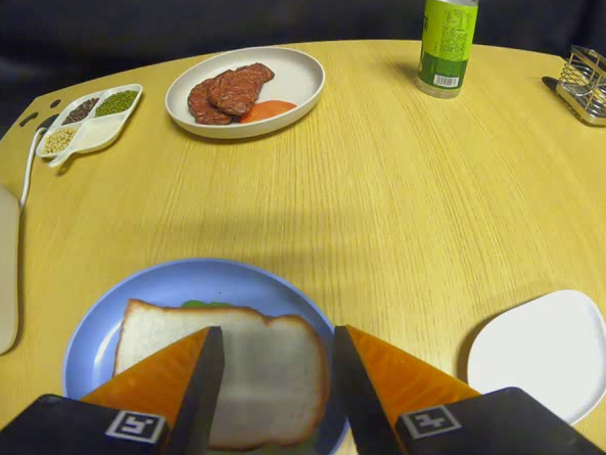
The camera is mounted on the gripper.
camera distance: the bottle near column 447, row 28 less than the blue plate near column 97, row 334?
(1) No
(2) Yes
1
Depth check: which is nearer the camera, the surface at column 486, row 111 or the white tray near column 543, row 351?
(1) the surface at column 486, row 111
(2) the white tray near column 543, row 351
2
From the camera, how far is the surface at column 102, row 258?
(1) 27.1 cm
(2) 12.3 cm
1
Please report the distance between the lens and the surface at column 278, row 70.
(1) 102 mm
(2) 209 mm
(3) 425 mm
3
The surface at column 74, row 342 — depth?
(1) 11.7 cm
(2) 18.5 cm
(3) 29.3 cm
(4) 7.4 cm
2
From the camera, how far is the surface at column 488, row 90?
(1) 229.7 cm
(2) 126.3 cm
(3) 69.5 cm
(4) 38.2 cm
4
